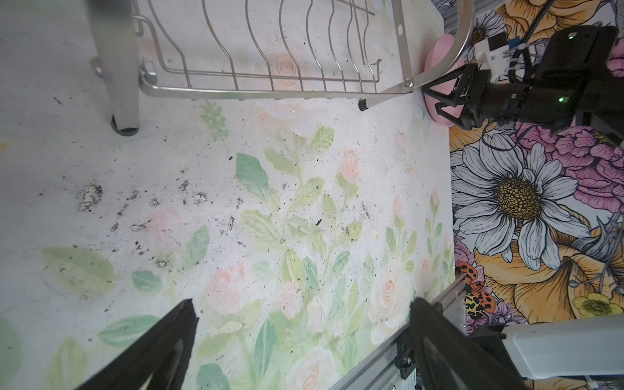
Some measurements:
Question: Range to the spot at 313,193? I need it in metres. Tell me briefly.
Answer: That's 0.280 m.

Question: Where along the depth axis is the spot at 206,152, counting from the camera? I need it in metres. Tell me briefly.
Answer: About 0.199 m.

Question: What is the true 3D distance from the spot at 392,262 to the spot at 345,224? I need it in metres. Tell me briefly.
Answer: I'd say 0.149 m.

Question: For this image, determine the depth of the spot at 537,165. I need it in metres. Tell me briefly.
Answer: Around 0.549 m.

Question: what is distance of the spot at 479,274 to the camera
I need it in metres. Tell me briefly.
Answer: The camera is 0.641 m from the spot at 479,274.

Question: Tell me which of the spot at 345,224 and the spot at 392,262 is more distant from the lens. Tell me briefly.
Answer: I think the spot at 392,262.

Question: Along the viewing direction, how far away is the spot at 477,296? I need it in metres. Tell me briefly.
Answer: 0.645 m, roughly.

